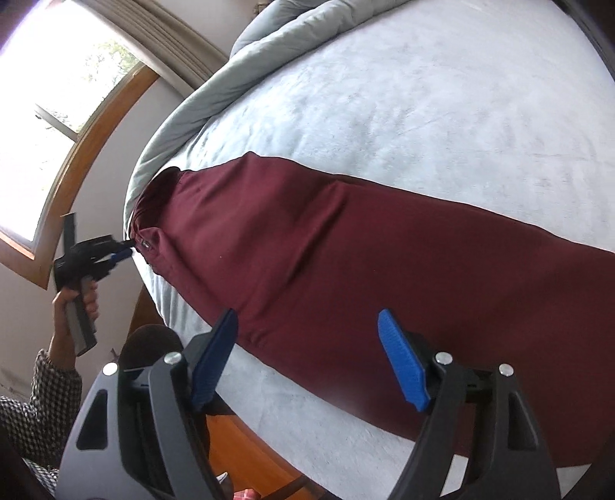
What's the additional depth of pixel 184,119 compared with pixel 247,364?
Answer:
about 36.8 centimetres
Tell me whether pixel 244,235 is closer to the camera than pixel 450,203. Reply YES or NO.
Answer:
NO
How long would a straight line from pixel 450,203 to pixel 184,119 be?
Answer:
about 77.0 centimetres
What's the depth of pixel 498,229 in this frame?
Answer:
about 13.6 centimetres
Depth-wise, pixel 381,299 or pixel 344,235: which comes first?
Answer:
pixel 381,299
